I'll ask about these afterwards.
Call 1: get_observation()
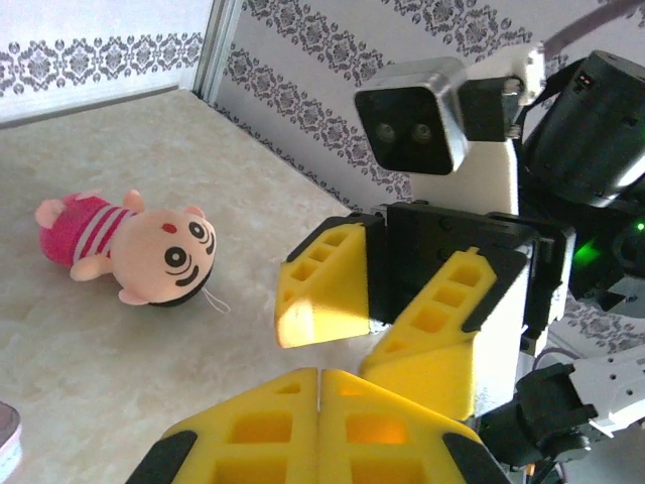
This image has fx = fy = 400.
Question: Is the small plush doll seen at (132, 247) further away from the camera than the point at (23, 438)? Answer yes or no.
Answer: yes

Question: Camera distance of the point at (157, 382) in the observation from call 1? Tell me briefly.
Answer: 39.3 centimetres.

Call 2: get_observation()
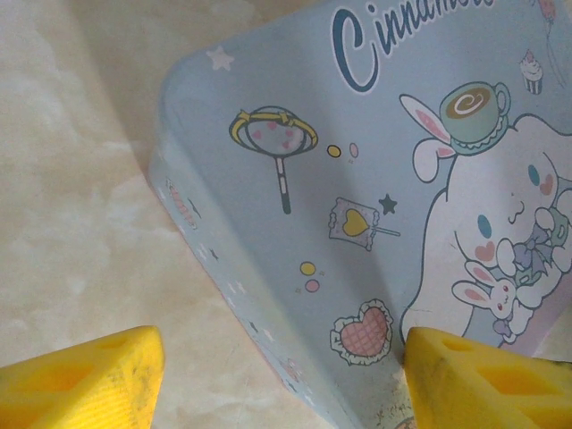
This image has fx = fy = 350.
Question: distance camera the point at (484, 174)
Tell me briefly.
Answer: Depth: 11.5 centimetres.

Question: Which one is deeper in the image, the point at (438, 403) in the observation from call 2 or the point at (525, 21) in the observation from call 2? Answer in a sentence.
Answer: The point at (525, 21) in the observation from call 2 is farther.

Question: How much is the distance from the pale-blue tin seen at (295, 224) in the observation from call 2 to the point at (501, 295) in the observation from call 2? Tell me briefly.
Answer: Close to 7.7 centimetres.

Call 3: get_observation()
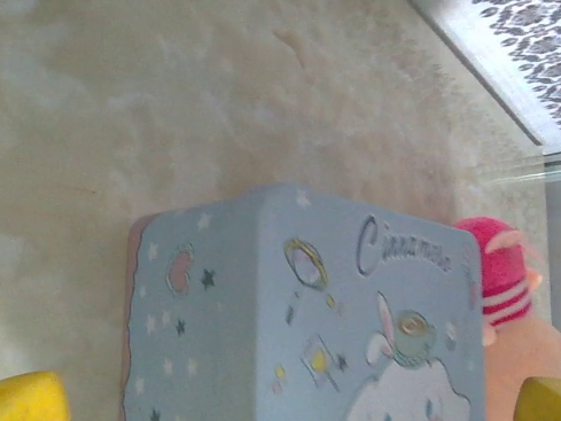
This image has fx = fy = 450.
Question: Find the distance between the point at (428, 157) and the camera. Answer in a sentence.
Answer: I'd estimate 39.0 centimetres.

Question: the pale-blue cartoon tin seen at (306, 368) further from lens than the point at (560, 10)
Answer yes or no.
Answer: no

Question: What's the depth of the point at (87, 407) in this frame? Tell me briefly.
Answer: Estimated at 15.9 centimetres.

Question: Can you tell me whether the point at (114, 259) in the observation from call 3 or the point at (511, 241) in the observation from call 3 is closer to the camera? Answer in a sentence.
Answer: Pretty sure it's the point at (114, 259) in the observation from call 3.

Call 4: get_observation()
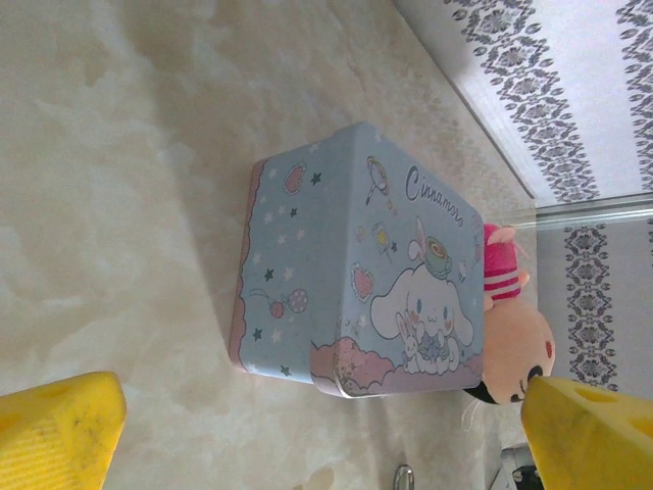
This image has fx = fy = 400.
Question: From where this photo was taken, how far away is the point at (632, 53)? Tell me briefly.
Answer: About 43.9 centimetres.

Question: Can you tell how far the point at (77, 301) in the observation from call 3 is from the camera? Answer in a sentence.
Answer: The point at (77, 301) in the observation from call 3 sits about 16.2 centimetres away.

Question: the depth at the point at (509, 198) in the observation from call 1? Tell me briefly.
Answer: 17.5 centimetres or so.

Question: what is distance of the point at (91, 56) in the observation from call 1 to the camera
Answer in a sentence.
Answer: The depth is 58.9 centimetres.

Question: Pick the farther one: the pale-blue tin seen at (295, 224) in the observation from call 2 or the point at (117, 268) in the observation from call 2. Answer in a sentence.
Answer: My answer is the point at (117, 268) in the observation from call 2.

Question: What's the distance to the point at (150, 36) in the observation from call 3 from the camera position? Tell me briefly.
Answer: 19.8 centimetres from the camera.

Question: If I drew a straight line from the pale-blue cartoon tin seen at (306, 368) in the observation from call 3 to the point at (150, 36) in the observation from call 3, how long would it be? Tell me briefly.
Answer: approx 15.2 centimetres

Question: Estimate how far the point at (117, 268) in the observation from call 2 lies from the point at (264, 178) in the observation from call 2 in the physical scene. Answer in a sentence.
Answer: I'd say 8.4 centimetres.

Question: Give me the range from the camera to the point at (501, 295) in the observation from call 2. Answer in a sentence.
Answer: It's about 11.2 centimetres away.

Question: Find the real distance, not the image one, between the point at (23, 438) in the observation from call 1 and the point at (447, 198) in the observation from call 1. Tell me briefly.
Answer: Around 37.5 centimetres.

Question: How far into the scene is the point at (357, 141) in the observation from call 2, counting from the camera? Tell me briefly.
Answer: Approximately 9.4 centimetres.

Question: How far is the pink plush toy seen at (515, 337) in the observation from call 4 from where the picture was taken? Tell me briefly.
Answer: Looks like 36.3 centimetres.

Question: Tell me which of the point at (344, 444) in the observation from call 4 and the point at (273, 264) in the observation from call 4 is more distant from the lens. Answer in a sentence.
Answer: My answer is the point at (344, 444) in the observation from call 4.

